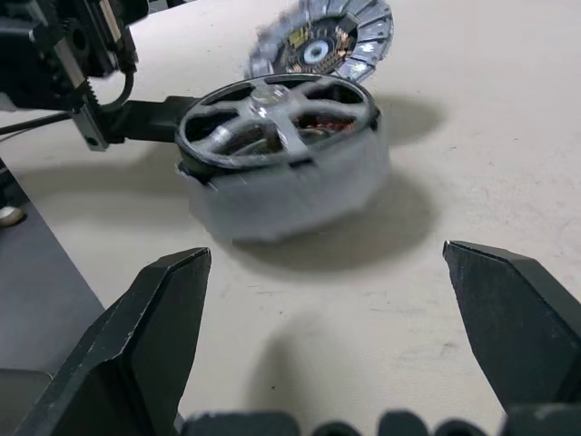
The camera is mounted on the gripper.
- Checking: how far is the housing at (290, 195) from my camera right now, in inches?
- about 4.8 in
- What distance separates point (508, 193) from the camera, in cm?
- about 15.8 cm
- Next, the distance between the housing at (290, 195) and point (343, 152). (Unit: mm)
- about 23 mm
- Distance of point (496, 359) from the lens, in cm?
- about 7.9 cm
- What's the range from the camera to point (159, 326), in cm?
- about 6.8 cm
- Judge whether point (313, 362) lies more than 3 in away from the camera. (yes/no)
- yes
